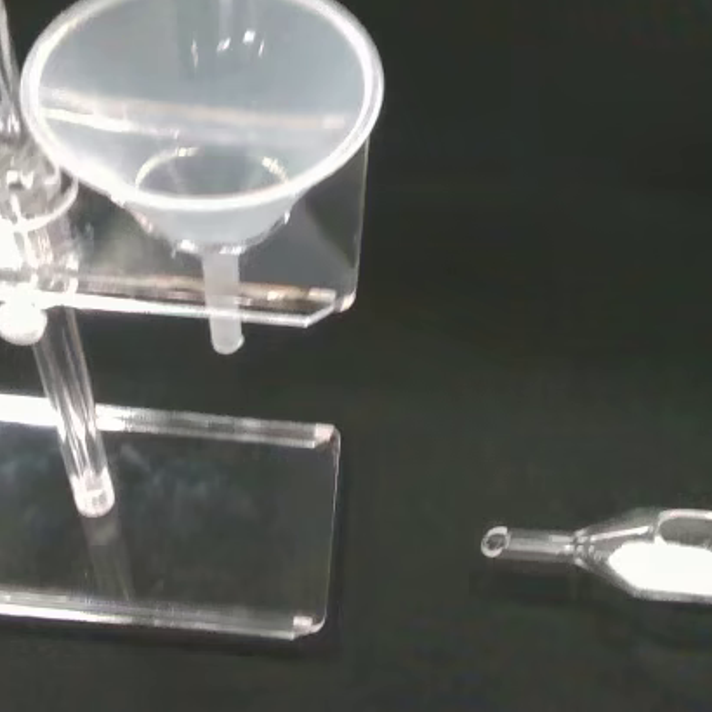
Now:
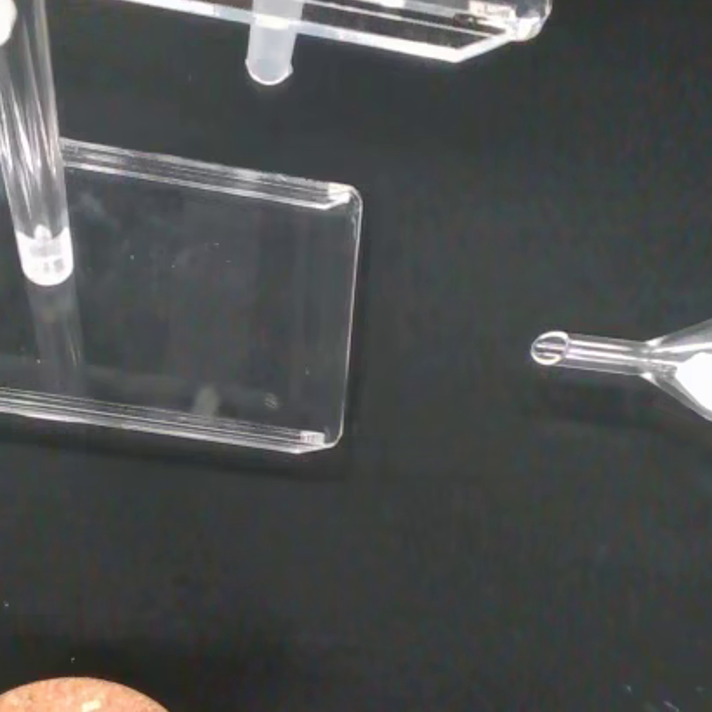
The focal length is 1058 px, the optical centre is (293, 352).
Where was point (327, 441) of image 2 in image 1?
[314, 625]
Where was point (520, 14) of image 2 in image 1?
[338, 295]
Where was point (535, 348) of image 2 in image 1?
[484, 542]
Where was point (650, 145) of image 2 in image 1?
[576, 377]
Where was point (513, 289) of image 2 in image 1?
[467, 497]
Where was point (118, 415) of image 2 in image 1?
[150, 614]
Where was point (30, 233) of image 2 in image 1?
[79, 477]
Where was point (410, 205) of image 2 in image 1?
[381, 437]
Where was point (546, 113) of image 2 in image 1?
[489, 359]
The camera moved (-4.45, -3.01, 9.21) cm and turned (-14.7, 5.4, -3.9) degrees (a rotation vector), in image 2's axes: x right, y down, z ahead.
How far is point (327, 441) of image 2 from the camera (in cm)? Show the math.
In image 1: (314, 625)
Lens distortion: small
Corrected for the turn = (314, 625) rotated by (14.7, -5.4, 3.9) degrees = (206, 346)
Parallax in x = 206 − 327 = -121 px
Pixels from centre = 206 − 293 = -87 px
Depth = (focal length × move right − pixels from centre × move ahead) ÷ parallax = (1058 × (-4.45) − (-87) × 9.21) ÷ (-121) = (-4708.1 − (-801.27)) ÷ (-121) = -3906.83 ÷ (-121) = 32.3 cm
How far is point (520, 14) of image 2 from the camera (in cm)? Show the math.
In image 1: (338, 295)
Lens distortion: small
Corrected for the turn = (338, 295) rotated by (14.7, -5.4, 3.9) degrees = (251, 13)
Parallax in x = 251 − 520 = -269 px
Pixels from centre = 251 − 293 = -42 px
Depth = (focal length × move right − pixels from centre × move ahead) ÷ parallax = (1058 × (-4.45) − (-42) × 9.21) ÷ (-269) = (-4708.1 − (-386.82)) ÷ (-269) = -4321.28 ÷ (-269) = 16.1 cm
